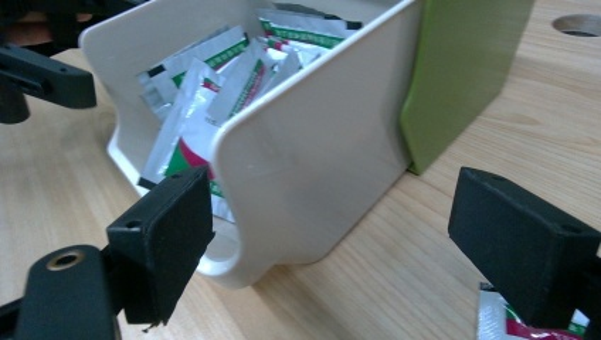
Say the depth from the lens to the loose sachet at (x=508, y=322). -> 5.3 inches.
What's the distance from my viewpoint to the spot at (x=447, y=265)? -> 6.3 inches.
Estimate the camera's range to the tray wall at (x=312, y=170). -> 4.7 inches.
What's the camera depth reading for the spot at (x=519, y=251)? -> 2.8 inches.
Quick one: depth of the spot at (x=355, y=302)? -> 6.1 inches.
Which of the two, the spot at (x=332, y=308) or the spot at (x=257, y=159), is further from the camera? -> The spot at (x=332, y=308).
